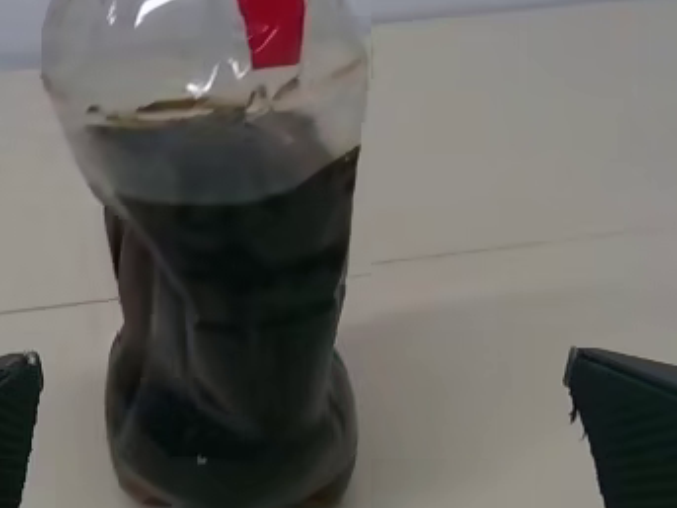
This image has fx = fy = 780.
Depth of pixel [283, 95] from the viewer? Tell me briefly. Around 5.2 inches.
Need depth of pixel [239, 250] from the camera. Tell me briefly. 5.3 inches from the camera.
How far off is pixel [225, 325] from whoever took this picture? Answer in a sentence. It's 5.7 inches away.
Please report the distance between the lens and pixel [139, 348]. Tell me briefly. Maybe 6.3 inches.
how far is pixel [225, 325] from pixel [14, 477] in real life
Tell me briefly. Straight line: 2.4 inches.
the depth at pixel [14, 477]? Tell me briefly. About 3.4 inches.
